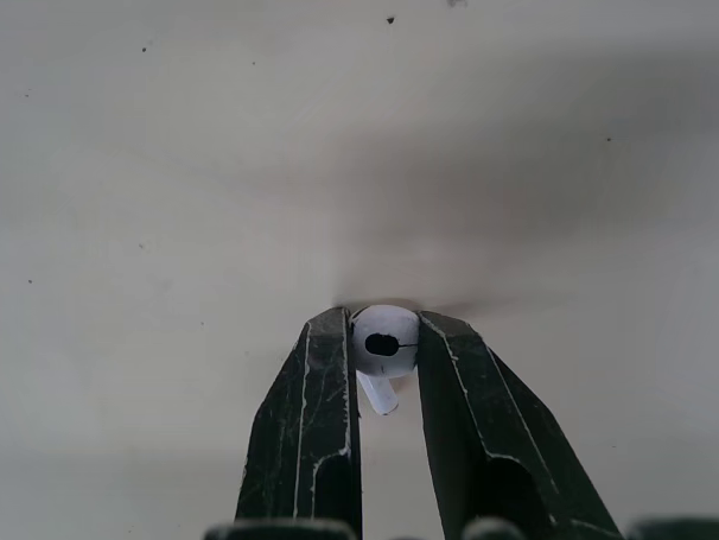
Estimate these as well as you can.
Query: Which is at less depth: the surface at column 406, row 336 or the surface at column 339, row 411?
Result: the surface at column 339, row 411
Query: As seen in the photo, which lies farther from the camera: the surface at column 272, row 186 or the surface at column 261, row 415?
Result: the surface at column 272, row 186
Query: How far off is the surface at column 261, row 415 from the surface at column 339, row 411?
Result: 1.2 centimeters
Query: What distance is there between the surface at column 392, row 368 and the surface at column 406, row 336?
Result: 0.8 centimeters
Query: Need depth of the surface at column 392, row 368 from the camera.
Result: 9.6 centimeters
